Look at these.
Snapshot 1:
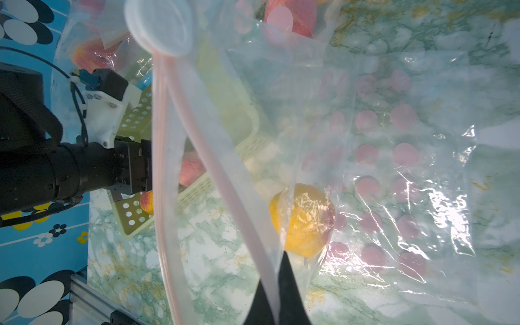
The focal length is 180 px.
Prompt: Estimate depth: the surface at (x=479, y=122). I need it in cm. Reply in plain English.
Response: 19.4cm, roughly.

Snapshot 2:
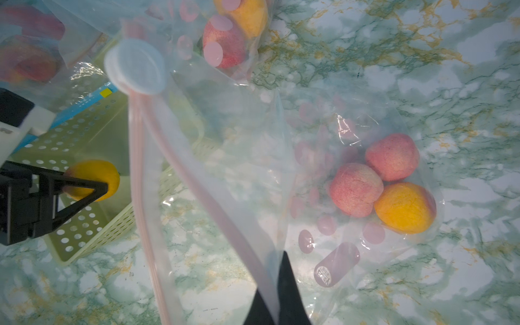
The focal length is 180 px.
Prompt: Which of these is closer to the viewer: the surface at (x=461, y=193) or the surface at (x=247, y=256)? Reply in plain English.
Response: The nearer one is the surface at (x=247, y=256).

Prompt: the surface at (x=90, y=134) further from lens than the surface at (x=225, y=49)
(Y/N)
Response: Y

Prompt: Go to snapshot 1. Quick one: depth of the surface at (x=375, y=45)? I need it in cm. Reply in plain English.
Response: Looks like 23.0cm.

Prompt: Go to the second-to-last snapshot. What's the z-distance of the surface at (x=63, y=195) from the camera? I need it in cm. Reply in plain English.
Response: The depth is 19.5cm.

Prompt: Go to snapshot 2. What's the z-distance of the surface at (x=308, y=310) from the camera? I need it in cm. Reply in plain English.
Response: Roughly 28.4cm from the viewpoint.

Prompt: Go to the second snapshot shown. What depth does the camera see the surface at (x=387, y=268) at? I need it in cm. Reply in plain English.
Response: About 27.1cm from the camera.

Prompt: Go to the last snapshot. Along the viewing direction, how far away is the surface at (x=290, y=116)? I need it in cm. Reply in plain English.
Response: The camera is 30.8cm from the surface at (x=290, y=116).

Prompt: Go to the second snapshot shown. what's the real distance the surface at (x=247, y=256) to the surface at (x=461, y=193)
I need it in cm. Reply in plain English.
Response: My estimate is 34.4cm.

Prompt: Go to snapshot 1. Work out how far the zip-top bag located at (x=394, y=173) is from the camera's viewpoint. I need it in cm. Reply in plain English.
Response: About 22.1cm from the camera.

